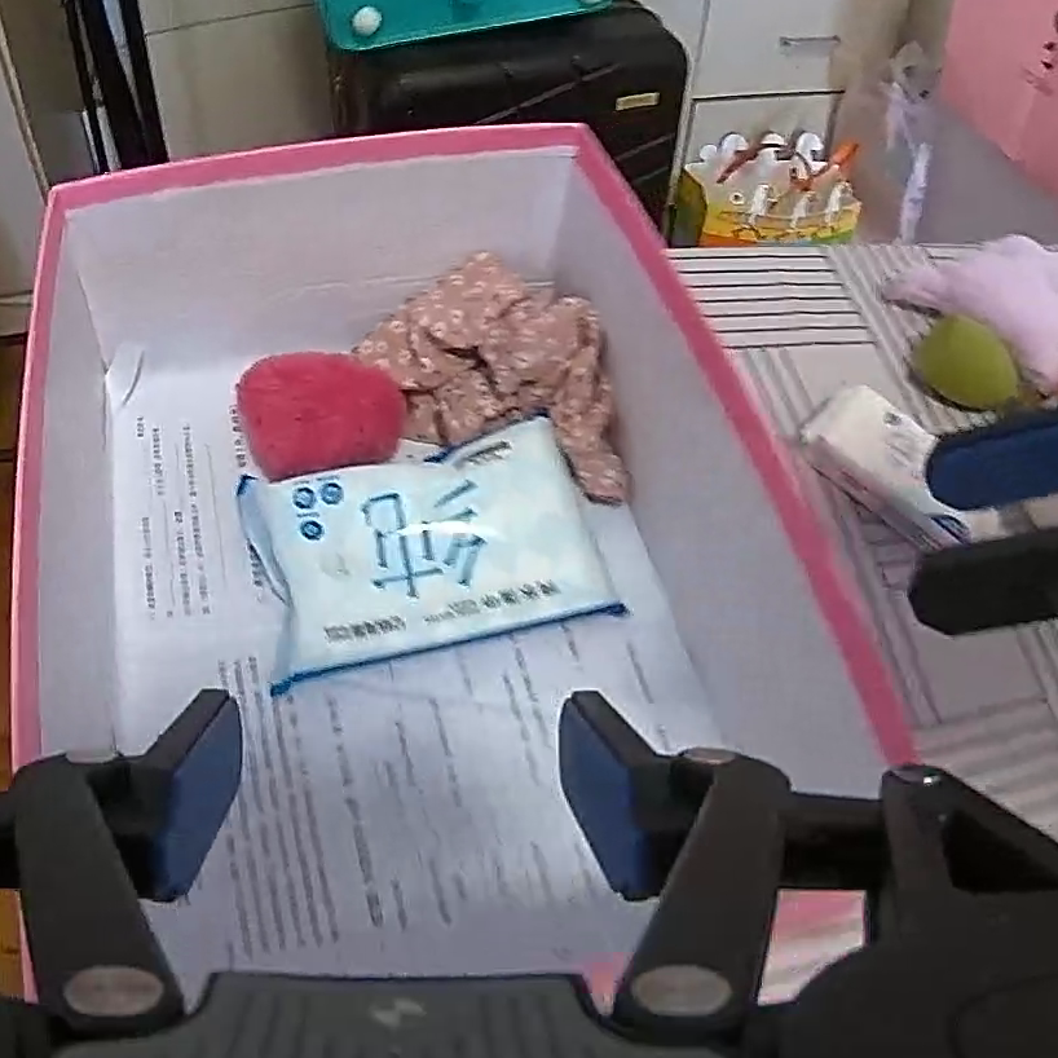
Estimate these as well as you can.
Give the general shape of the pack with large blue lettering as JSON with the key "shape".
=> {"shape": "rectangular"}
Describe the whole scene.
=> A pink-rimmed box with a white interior holds a fluffy red-pink object, a crumpled brownish-pink patterned cloth and a white pack with blue lettering, with printed paper lying underneath. An open black gripper with blue pads reaches in from the bottom, and part of another gripper shows at the right. Beside the box is a striped surface with a few more items on it, and a dark suitcase stands behind.
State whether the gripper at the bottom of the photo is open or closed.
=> It is open.
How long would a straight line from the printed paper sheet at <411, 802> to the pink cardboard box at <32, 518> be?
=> approx. 14.7 cm
